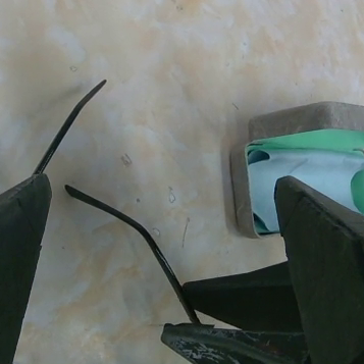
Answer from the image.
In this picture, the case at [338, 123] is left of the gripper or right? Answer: right
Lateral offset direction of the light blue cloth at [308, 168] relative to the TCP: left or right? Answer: right
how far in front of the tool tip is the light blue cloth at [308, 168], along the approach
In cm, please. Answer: 9.9 cm
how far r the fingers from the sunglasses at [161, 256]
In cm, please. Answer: 10.5 cm
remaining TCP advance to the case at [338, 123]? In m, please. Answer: 0.070 m
